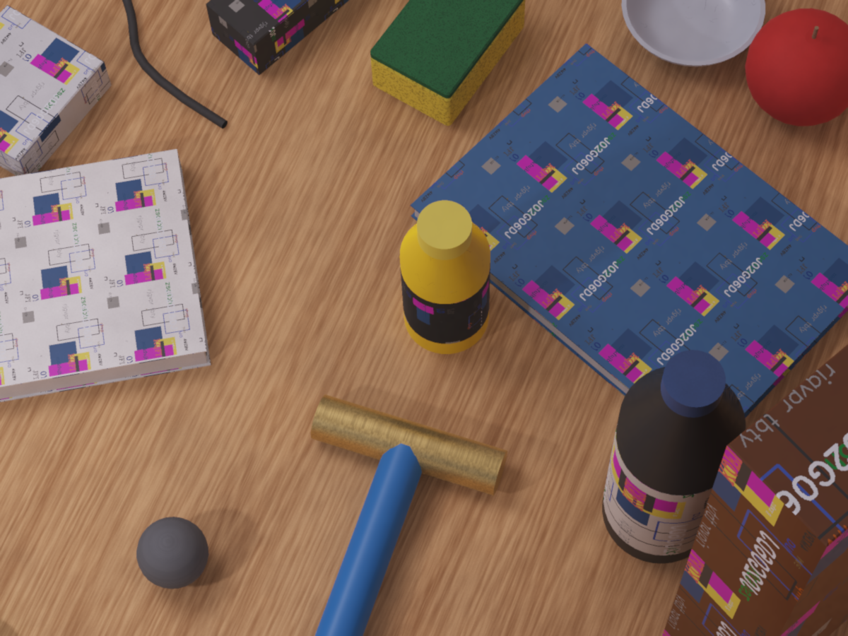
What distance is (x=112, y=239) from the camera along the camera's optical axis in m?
1.140

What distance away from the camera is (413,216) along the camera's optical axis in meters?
1.165

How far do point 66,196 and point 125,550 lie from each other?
0.224 meters

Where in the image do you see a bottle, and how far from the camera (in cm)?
(445,279), 104.8 cm

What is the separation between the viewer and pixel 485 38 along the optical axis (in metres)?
1.174

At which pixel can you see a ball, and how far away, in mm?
[172,552], 1037 mm

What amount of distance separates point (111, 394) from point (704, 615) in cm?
38.1

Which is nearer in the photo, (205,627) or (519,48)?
(205,627)

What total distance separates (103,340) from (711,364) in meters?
0.381

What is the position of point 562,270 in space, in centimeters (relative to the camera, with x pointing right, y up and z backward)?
(8.3, 2.8, -113.2)

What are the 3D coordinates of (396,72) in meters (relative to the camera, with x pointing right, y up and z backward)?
(-0.017, 0.152, -1.173)

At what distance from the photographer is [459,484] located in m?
1.079

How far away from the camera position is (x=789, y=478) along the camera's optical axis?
768 mm

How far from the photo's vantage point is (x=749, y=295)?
1.123 meters

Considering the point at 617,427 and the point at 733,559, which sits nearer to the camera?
the point at 733,559

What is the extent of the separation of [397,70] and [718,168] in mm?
205

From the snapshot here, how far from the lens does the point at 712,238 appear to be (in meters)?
1.139

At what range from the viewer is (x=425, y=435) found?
1077 mm

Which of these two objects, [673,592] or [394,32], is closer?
[673,592]
